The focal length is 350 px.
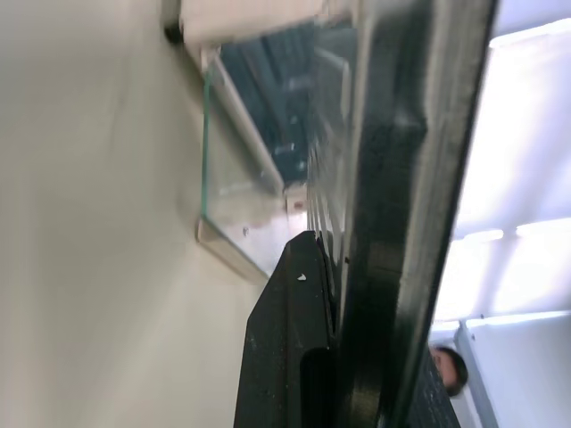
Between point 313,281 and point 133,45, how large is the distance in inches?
9.12

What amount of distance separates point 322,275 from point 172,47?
28.5 cm

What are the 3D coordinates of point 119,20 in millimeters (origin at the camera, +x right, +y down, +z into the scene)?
(-107, -125, 222)

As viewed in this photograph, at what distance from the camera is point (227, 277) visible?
31.4 centimetres

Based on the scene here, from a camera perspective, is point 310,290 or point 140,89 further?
point 140,89

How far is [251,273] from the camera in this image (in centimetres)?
35.7

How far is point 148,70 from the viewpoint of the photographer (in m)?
0.246

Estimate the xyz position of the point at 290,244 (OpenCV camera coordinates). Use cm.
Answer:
(0.1, 0.7, 8.4)

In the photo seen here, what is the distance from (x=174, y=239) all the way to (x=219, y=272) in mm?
71

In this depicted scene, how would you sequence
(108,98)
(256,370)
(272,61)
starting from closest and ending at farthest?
(256,370) → (108,98) → (272,61)

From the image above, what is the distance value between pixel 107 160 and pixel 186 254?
3.54 inches

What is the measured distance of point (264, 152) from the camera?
0.400 meters

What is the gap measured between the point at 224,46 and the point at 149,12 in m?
0.059

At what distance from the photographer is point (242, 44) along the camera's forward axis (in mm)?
284

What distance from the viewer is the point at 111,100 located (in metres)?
0.198

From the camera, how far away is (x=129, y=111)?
0.214 metres

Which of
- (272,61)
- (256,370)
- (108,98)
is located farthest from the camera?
(272,61)

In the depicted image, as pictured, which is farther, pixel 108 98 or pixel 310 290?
pixel 108 98

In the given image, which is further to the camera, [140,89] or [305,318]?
[140,89]

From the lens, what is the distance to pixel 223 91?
12.26 inches

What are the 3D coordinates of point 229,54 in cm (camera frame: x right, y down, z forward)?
(-4.7, -13.2, 28.9)

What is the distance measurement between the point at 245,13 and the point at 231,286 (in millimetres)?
222

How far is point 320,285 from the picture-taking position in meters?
0.068
